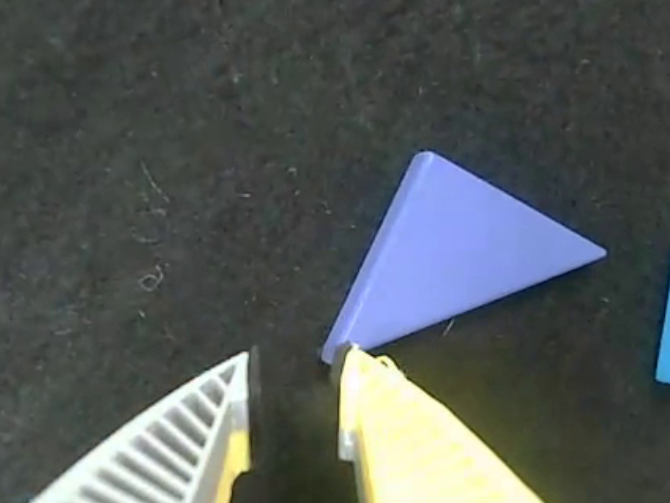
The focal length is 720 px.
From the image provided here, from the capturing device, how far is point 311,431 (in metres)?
0.151

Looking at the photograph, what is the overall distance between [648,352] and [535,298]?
32mm

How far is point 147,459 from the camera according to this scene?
0.325 ft

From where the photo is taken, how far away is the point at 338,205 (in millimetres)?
153

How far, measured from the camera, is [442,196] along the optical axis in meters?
0.150

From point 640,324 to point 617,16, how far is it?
0.071 meters

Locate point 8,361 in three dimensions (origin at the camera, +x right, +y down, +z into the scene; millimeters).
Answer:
(-63, 21, 135)

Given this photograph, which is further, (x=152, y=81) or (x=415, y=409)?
(x=152, y=81)

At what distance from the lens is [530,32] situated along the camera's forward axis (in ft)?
0.540

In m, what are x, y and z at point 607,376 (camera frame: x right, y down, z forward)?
(0.063, 0.029, 0.169)

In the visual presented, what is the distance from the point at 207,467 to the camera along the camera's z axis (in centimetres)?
10.0

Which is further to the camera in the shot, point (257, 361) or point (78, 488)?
point (257, 361)

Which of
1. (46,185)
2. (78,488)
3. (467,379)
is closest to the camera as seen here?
(78,488)

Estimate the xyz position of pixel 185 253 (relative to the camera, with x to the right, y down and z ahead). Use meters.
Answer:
(-0.030, 0.000, 0.144)

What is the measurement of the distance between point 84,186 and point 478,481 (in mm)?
92

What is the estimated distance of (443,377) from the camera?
0.158m

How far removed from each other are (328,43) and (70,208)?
0.208 ft

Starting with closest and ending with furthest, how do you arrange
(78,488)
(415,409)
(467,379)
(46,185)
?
(78,488) < (415,409) < (46,185) < (467,379)

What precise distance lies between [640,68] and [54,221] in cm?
13.5

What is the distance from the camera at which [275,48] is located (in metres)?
0.150

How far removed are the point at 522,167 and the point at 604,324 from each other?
41 mm

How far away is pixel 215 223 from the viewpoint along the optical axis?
5.75 inches
